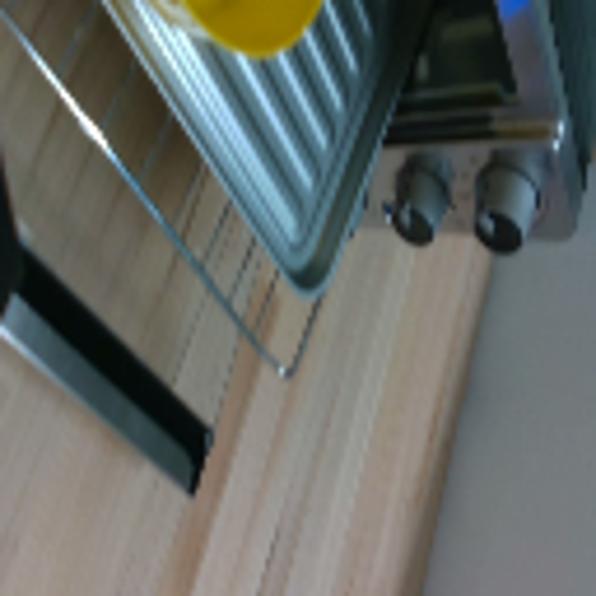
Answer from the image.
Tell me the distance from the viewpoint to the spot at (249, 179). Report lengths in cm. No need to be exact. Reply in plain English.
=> The spot at (249, 179) sits 30 cm from the camera.
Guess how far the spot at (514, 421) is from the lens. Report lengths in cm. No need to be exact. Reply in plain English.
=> The z-distance from the camera to the spot at (514, 421) is 72 cm.
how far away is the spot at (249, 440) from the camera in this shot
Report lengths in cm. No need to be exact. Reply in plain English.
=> Seen from the camera, the spot at (249, 440) lies at a depth of 45 cm.
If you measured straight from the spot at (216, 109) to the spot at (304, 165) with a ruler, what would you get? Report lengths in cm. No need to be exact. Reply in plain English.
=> Going straight from the spot at (216, 109) to the spot at (304, 165) covers 7 cm.
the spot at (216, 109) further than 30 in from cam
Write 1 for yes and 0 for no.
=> 0
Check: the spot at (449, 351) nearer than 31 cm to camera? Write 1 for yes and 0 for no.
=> 0
